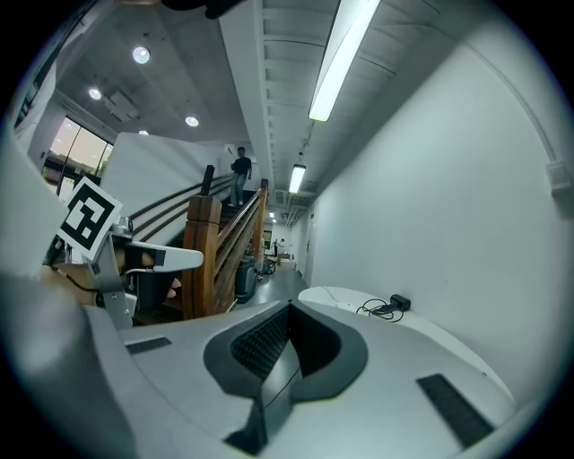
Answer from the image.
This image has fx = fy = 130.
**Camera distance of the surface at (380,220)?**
about 98.2 centimetres

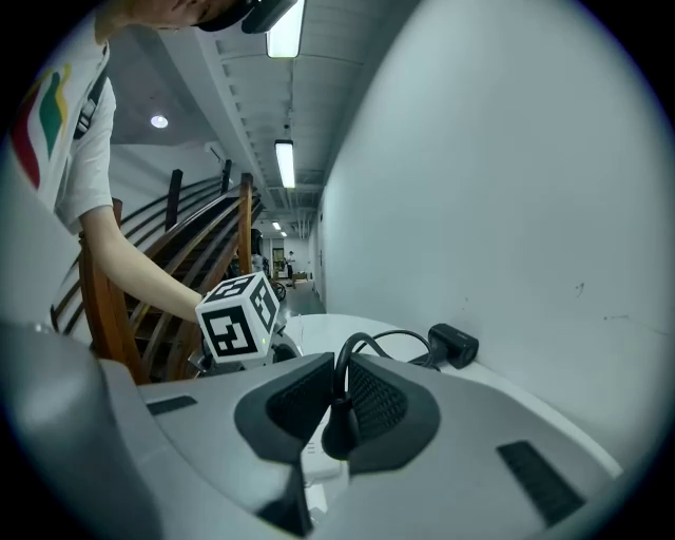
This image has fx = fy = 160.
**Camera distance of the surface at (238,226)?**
about 207.0 centimetres

